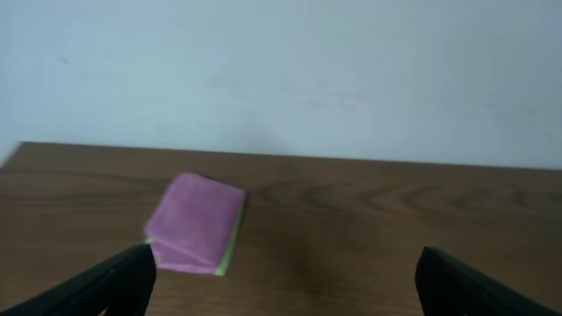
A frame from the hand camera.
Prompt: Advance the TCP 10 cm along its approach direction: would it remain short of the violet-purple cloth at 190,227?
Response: yep

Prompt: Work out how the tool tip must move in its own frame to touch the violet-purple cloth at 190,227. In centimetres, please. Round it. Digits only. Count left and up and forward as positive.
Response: +14, -21, +26

